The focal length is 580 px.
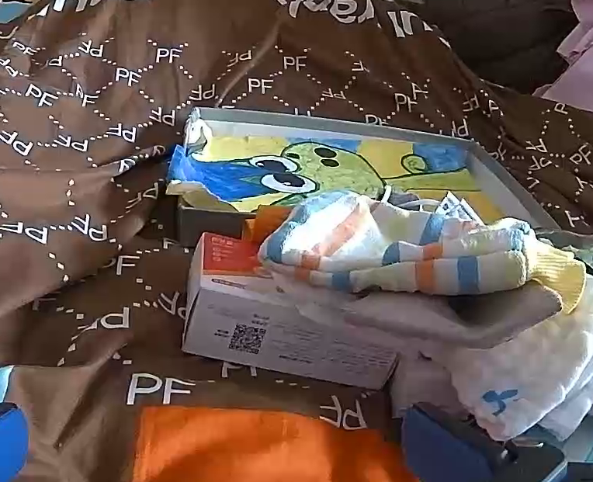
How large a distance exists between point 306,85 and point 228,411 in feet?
1.889

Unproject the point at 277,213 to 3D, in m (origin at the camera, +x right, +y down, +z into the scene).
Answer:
(-0.012, -0.018, 0.380)

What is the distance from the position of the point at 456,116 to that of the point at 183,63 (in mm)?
384

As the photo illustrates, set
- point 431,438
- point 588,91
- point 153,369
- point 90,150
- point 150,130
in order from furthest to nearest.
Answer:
point 588,91
point 150,130
point 90,150
point 153,369
point 431,438

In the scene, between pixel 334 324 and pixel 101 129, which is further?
pixel 101 129

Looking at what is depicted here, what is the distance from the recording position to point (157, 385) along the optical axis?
0.898ft

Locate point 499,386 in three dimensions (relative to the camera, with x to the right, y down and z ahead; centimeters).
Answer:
(11.5, 7.9, 30.2)

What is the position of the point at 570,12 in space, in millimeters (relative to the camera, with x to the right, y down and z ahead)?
(463, -378, 834)

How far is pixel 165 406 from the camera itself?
26.2cm

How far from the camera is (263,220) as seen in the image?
38.0cm

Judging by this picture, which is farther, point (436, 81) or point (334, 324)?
point (436, 81)

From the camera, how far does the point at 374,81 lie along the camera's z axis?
2.549 ft

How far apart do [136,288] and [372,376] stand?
0.165 m

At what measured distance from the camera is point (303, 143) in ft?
2.265

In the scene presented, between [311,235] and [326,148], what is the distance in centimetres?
36.7

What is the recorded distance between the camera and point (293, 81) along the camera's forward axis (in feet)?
2.505

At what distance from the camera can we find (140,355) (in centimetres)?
29.7

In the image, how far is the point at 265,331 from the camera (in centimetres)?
33.1

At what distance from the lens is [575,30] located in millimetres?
819

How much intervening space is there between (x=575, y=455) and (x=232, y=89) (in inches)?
23.15

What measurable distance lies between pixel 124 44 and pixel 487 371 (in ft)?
2.003

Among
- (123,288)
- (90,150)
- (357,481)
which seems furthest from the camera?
(90,150)

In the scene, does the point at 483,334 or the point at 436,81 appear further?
the point at 436,81
